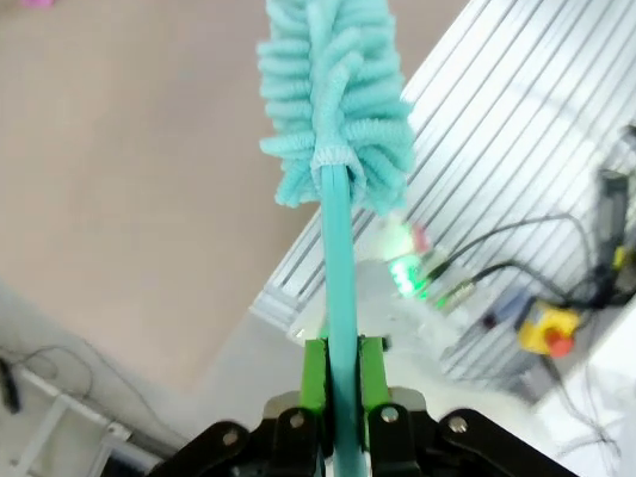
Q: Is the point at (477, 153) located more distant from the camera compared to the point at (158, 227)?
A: yes
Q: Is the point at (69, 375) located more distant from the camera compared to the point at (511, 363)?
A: yes
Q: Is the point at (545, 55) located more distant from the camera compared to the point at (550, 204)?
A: no
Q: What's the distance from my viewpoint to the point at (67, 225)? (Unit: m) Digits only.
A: 0.446
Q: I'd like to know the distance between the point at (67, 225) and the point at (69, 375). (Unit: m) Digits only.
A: 1.530
